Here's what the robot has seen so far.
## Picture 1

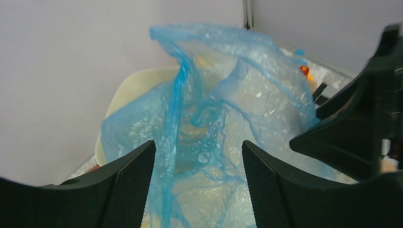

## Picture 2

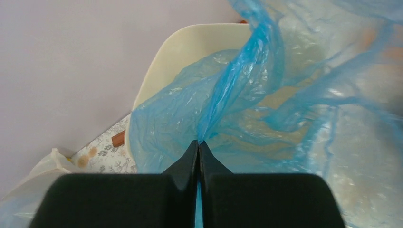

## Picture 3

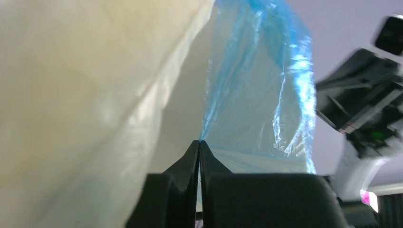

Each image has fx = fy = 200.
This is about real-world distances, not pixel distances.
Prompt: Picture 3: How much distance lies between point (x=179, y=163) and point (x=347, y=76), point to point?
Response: 25.0 centimetres

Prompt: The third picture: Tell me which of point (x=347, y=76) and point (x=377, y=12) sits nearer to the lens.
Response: point (x=347, y=76)

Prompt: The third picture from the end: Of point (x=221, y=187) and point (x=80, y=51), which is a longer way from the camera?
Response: point (x=80, y=51)

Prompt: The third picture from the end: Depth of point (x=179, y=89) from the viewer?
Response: 27.0 centimetres

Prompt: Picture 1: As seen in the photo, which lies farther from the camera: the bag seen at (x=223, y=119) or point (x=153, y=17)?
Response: point (x=153, y=17)

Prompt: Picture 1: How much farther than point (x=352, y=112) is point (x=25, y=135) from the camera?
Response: 33.0 centimetres

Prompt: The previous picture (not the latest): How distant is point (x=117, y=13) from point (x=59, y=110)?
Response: 26.2 centimetres

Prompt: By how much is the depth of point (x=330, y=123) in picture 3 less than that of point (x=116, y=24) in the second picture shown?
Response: 12.2 centimetres

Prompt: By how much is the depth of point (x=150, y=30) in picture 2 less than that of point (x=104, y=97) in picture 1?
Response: 12.9 centimetres

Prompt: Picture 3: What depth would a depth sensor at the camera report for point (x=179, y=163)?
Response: 9.8 centimetres

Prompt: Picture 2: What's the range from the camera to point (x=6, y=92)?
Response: 37.1 centimetres

